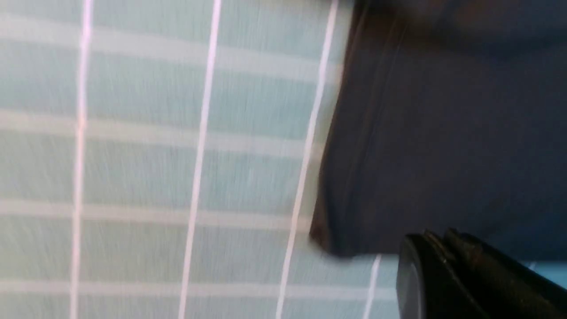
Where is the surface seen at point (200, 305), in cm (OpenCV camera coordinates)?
(-4.2, 7.0, 19.9)

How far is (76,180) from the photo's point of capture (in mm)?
168

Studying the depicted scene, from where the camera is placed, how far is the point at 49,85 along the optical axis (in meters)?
0.16

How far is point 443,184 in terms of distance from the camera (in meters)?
0.21

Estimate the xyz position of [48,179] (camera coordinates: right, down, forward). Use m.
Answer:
(-0.098, 0.006, 0.166)

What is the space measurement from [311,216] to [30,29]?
140mm

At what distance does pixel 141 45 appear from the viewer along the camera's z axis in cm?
15.9

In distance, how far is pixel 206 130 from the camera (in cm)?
17.4

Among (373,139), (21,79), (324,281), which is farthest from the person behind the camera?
(324,281)

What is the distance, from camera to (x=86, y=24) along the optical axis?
153mm

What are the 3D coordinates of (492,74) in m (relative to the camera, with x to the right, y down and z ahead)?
(0.100, -0.043, 0.194)

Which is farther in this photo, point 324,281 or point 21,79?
point 324,281

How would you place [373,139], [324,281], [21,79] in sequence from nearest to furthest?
1. [21,79]
2. [373,139]
3. [324,281]

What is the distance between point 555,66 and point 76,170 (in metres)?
0.23

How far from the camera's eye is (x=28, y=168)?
0.535ft

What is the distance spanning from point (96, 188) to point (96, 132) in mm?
25

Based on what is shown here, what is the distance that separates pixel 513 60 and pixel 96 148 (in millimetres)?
195

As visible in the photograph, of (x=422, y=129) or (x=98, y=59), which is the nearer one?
(x=98, y=59)

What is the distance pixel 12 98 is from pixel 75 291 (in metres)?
0.09

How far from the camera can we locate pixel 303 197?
0.19m

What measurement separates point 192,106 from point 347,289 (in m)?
0.13

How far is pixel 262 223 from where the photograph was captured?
19.2 cm

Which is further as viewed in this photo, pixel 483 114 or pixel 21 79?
pixel 483 114
